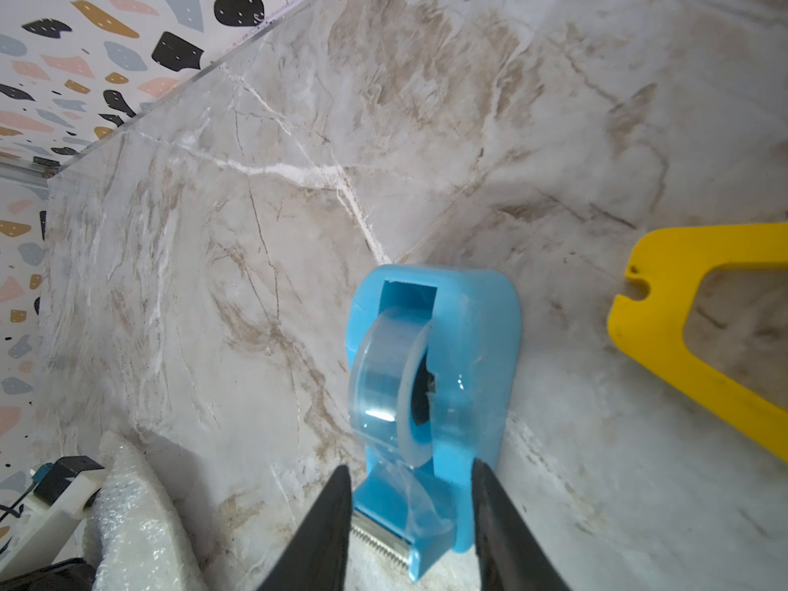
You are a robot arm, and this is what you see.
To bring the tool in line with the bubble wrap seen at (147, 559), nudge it left.
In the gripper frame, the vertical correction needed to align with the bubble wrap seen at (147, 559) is 6.3 inches down.
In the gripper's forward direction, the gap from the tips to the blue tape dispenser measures 1.0 inches.
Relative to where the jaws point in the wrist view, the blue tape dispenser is 1.3 inches up.
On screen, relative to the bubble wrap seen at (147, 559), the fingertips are higher.
